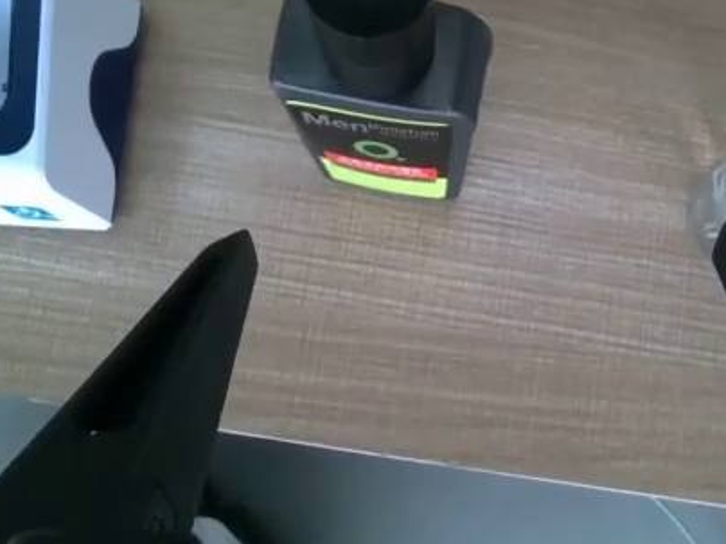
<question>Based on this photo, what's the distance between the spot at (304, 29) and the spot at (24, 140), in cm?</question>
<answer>12.1cm.</answer>
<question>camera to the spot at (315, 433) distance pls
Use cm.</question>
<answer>26.2cm.</answer>
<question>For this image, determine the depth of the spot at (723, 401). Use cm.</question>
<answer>24.5cm.</answer>
